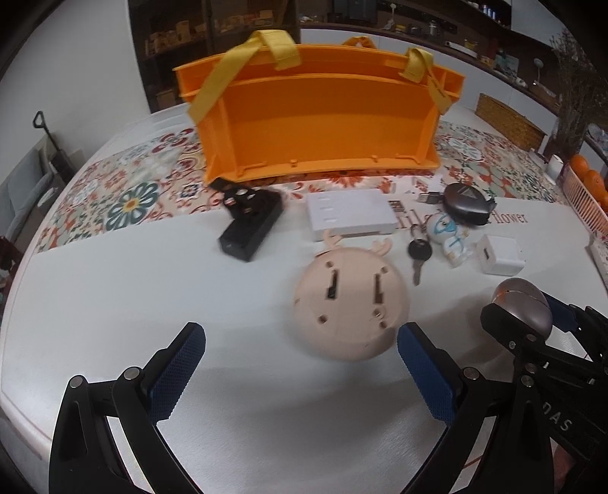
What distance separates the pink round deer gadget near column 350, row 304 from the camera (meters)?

0.125

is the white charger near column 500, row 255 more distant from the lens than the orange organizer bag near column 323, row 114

no

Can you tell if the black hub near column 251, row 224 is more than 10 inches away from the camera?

no

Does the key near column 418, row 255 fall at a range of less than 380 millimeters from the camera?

yes

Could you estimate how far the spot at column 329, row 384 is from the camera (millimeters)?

129

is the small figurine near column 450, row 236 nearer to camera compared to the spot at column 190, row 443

no

